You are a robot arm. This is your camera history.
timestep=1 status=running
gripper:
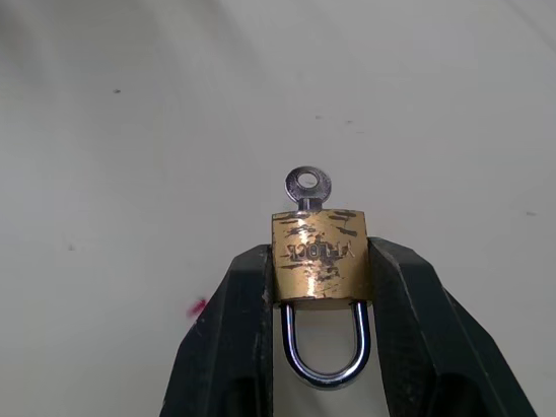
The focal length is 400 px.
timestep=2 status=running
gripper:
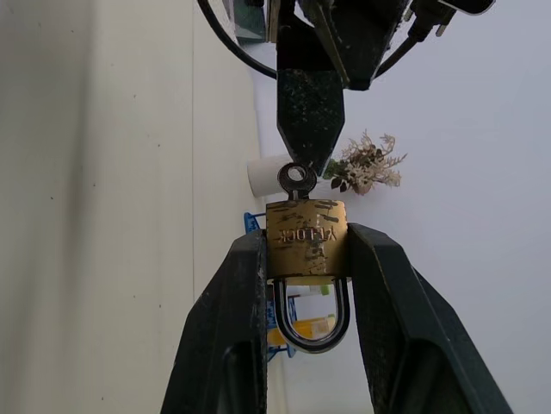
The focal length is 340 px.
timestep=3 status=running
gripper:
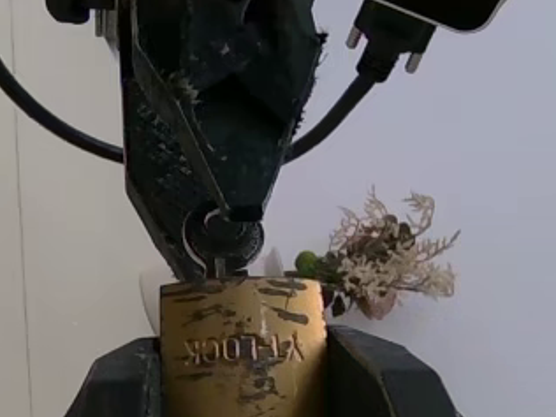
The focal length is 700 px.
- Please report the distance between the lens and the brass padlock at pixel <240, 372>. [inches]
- 3.6 inches
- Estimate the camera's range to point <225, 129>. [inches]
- 4.1 inches
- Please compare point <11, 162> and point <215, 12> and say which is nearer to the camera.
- point <215, 12>
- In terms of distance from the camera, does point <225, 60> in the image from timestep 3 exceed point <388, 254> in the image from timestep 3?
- no
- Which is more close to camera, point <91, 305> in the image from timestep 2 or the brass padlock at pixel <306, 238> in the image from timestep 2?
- the brass padlock at pixel <306, 238> in the image from timestep 2
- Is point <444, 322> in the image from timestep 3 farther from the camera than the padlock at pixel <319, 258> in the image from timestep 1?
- yes
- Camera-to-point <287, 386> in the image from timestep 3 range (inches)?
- 3.6 inches
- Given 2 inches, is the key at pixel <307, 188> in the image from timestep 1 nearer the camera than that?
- no
